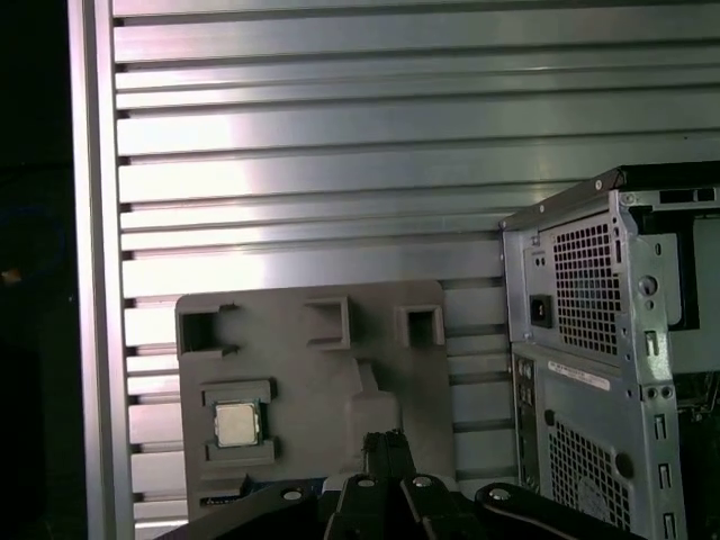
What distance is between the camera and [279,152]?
37.5 cm

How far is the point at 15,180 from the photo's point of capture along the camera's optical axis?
1.20 metres

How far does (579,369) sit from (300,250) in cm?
22.4

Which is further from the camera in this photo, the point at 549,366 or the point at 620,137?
the point at 620,137

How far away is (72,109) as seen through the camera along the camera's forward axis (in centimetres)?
37.3

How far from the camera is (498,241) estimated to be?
14.83 inches

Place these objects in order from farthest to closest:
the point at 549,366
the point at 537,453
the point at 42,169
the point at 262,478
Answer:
the point at 42,169, the point at 262,478, the point at 537,453, the point at 549,366

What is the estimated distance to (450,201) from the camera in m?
0.38

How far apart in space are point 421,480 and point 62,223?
138.6cm

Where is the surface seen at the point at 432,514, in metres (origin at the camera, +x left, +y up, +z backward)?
(-0.015, -0.050, -0.093)

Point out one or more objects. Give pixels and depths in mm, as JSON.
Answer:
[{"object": "tray", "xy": [304, 376], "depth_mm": 361}, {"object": "cpu", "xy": [236, 425], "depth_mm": 345}]

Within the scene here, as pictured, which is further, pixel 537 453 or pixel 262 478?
pixel 262 478

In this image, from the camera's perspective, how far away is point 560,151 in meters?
0.38

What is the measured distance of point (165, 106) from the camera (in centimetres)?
37.5

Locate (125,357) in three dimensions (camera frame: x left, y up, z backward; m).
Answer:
(0.195, -0.068, -0.367)

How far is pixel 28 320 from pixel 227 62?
3.881 feet

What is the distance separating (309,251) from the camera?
37.1cm

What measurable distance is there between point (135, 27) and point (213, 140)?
119mm
